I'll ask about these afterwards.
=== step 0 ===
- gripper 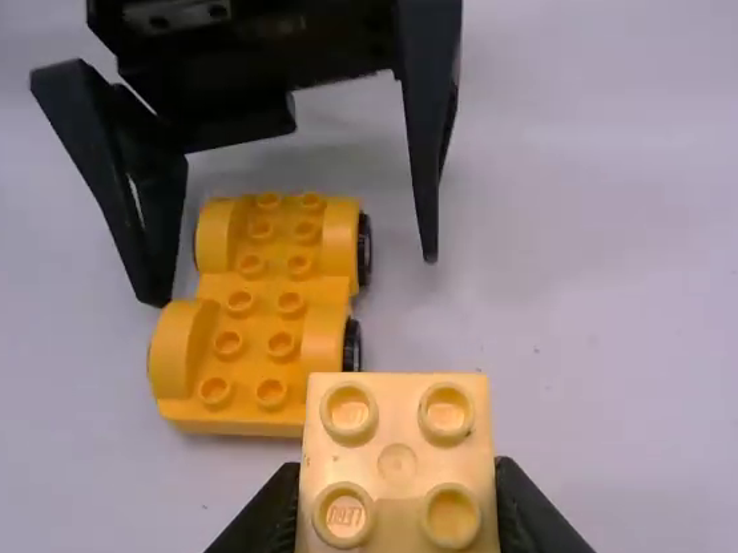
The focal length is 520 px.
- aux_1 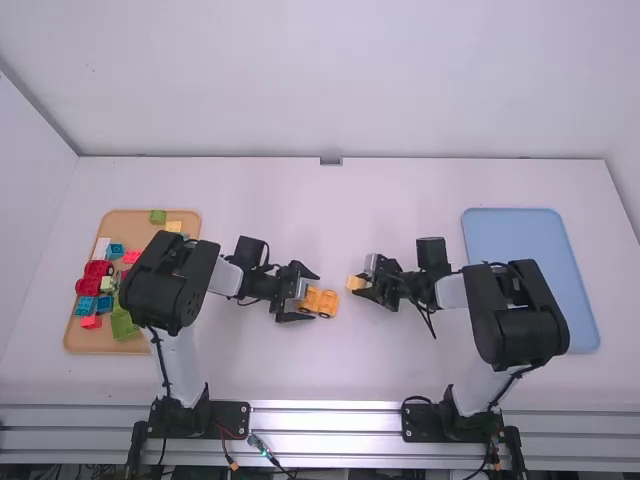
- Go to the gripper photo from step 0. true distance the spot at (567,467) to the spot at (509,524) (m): 0.09
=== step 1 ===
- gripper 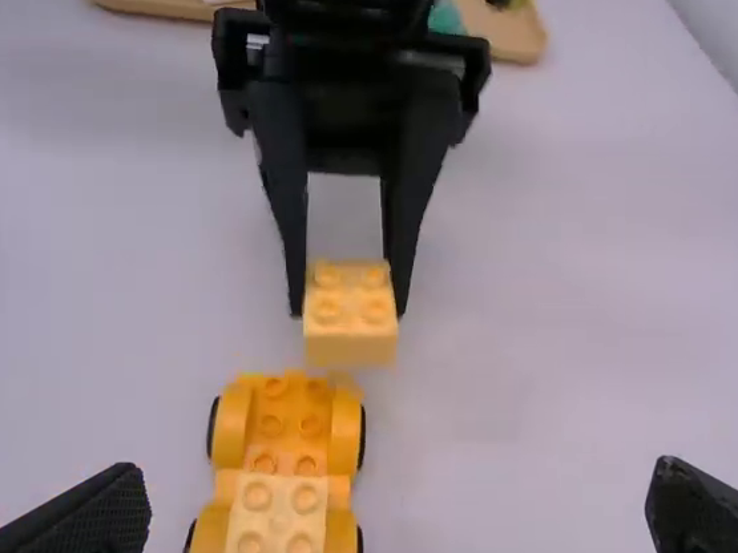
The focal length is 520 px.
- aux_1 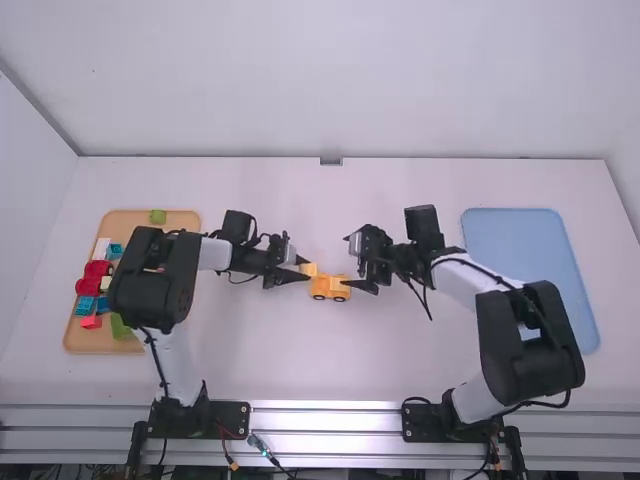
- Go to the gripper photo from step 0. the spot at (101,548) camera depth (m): 0.15
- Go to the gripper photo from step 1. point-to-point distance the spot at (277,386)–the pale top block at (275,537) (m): 0.06
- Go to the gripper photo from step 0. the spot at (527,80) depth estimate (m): 0.30
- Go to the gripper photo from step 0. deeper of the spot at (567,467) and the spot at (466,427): spot at (567,467)
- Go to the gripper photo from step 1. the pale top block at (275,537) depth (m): 0.17
